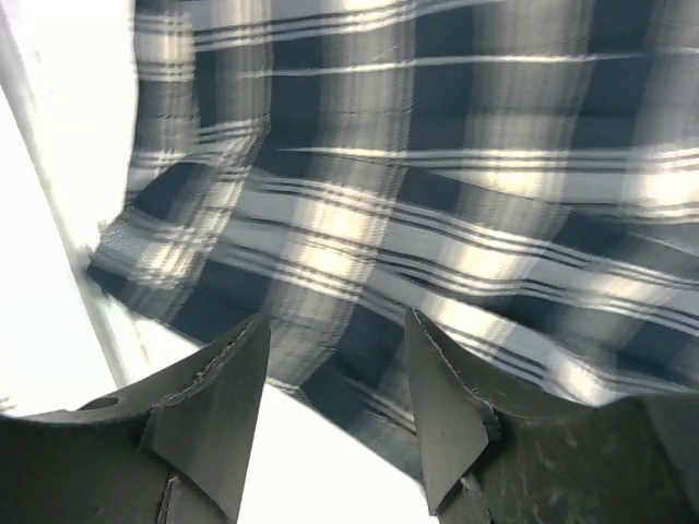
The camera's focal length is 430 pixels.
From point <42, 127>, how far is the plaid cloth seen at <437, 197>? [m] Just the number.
0.247

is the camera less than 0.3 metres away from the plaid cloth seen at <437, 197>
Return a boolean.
true

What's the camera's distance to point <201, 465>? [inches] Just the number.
3.4

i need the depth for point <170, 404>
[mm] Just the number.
73

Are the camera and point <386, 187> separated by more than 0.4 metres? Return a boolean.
false

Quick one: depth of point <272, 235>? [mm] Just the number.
263

